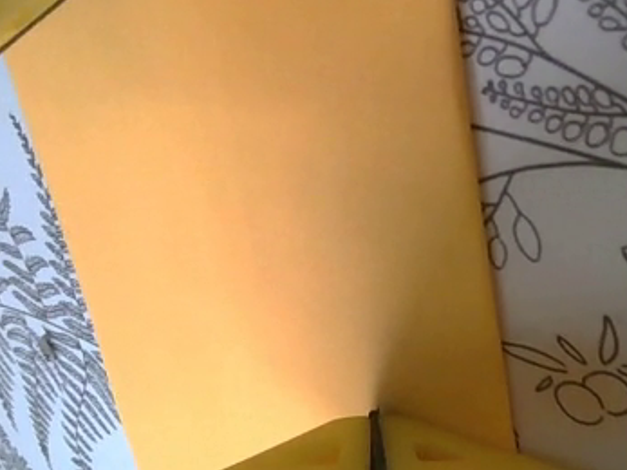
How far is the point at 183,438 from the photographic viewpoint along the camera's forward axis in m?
0.138

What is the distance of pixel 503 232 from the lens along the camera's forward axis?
69mm

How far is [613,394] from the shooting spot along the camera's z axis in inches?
2.66

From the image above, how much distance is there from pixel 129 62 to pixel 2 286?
0.095 metres

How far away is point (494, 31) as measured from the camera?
6.1 cm

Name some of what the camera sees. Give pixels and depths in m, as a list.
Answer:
- sheet (257, 165): 0.090 m

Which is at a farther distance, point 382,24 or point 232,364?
point 232,364

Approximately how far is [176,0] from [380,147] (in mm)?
34

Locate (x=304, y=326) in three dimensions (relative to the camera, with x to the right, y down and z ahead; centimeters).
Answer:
(-0.1, 1.2, 9.7)

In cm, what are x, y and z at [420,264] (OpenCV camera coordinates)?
(1.2, 0.3, 7.8)

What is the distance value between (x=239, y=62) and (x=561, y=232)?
0.141 feet

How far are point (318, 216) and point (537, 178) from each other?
3.0 cm

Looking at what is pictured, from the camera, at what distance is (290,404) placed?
0.107 metres

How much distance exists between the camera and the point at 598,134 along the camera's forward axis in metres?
0.058

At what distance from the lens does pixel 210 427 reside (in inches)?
5.06

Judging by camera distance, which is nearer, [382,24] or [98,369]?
[382,24]

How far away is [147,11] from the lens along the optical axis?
0.093m

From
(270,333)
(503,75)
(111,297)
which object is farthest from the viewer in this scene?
(111,297)
